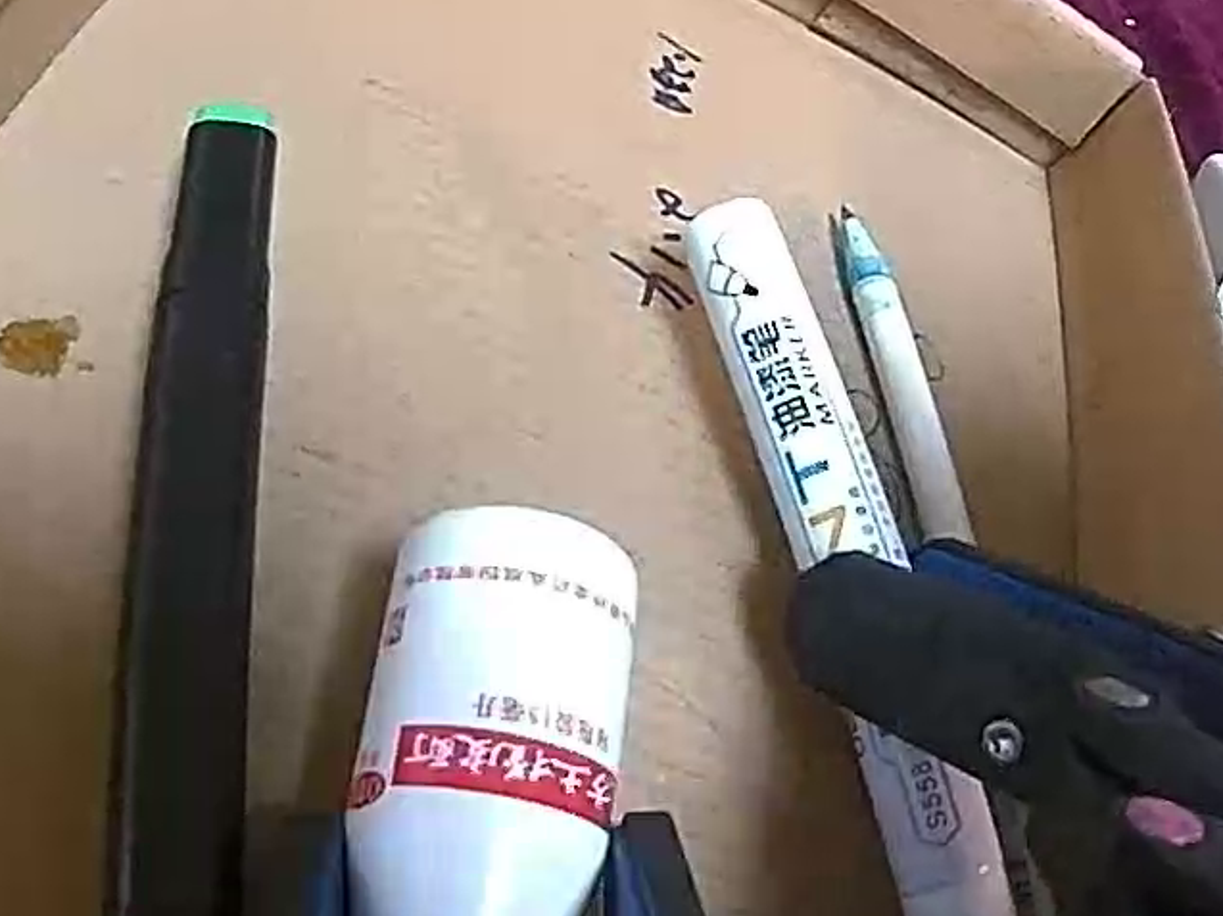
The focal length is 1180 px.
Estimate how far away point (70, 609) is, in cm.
13.7
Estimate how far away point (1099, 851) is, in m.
0.084
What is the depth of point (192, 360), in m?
0.145
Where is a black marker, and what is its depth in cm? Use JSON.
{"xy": [200, 496], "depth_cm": 13.7}
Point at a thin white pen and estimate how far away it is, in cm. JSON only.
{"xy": [891, 342], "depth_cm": 18.9}
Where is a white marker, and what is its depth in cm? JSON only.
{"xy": [776, 381], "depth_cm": 16.3}
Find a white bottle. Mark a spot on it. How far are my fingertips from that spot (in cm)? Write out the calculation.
Where the fingertips would meet: pixel (477, 844), depth ≈ 13.1 cm
White bottle: pixel (507, 707), depth ≈ 11.4 cm
Forward = object depth - fingertip depth = 11.4 - 13.1 = -1.7 cm
Right of the fingertips ≈ 0.3 cm
Down from the fingertips ≈ -1.8 cm
Straight-line distance = sqrt(forward^2 + right^2 + down^2) = sqrt((-1.7)^2 + 0.3^2 + (-1.8)^2) = 2.5 cm
